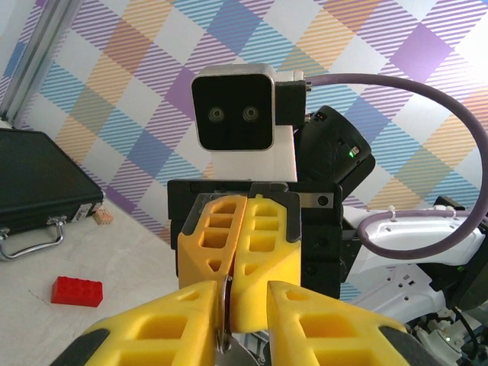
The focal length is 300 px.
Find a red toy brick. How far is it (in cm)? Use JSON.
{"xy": [70, 291], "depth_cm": 41.4}
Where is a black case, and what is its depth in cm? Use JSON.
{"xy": [44, 186], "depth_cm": 48.3}
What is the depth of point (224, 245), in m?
0.123
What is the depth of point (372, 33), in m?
0.608
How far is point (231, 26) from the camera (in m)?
0.642
